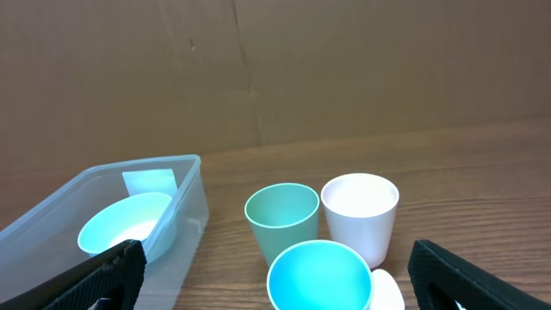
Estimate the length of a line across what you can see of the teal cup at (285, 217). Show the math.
True span ≈ 7.5 cm
Opposite edges: (253, 232), (318, 203)
Apparent span = √((318 - 253)² + (232 - 203)²) = 71 px
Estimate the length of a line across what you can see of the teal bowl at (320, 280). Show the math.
True span ≈ 7.6 cm
Opposite edges: (268, 275), (371, 275)
Apparent span = 371 - 268 = 103 px
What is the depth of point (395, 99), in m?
0.566
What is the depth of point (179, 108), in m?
0.618
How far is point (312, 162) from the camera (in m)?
0.535
